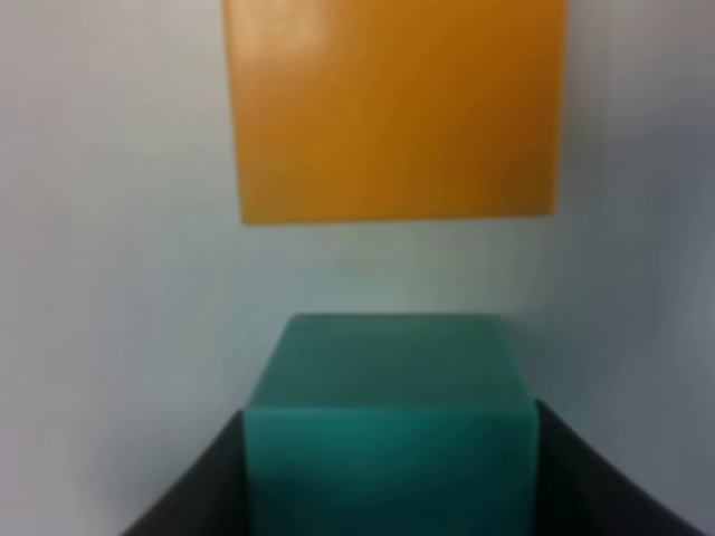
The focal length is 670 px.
1. From this vantage point, how far off is point (674, 441) (inches)? Leave out the unit.
3.9
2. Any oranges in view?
no
3. Estimate depth: the cube at (387, 413). I need it in inches. Leave out the unit. (Use "can't see it" if it's out of view.)
3.9
